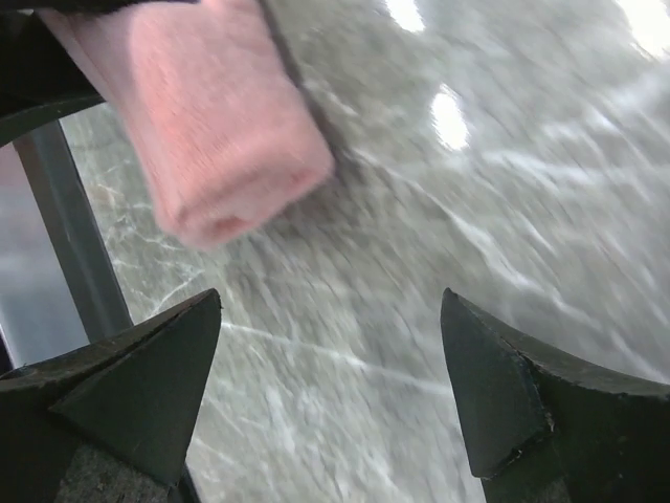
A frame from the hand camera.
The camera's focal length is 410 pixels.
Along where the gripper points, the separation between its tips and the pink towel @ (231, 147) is 5.5 centimeters.
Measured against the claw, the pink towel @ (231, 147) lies left.
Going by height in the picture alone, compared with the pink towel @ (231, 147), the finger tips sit lower.
